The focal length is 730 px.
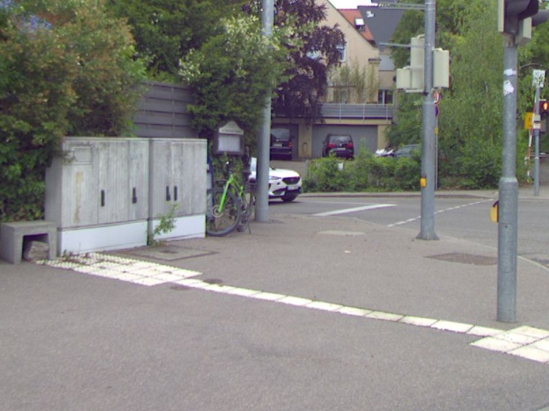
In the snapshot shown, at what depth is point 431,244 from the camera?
448 inches

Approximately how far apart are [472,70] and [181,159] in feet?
63.2

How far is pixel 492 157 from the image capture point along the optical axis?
84.6 feet

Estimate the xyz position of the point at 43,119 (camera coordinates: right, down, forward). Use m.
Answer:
(-2.57, -0.92, 7.95)

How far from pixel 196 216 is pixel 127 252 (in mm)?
1842

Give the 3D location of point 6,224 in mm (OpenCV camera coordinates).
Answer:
(-3032, 204, 8171)

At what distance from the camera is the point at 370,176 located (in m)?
28.5

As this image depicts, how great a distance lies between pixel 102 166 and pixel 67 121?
0.81 m

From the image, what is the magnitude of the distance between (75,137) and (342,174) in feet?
69.7

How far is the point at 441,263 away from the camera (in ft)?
30.8

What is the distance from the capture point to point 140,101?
10.4 metres

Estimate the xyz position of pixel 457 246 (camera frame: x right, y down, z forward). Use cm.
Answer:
(275, 59, 1122)

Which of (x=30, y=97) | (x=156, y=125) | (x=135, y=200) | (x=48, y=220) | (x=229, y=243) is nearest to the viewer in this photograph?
(x=30, y=97)

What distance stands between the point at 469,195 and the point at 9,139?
59.1 feet

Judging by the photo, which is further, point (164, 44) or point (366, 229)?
point (366, 229)

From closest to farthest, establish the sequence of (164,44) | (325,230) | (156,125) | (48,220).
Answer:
1. (48,220)
2. (156,125)
3. (164,44)
4. (325,230)

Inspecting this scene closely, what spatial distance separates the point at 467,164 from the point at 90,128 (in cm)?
1956

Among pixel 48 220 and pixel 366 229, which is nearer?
pixel 48 220

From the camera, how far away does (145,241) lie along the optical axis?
9.61 metres

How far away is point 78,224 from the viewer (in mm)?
8633

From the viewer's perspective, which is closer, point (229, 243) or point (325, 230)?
point (229, 243)

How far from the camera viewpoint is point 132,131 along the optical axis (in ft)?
31.4

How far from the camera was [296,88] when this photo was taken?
43.7 metres
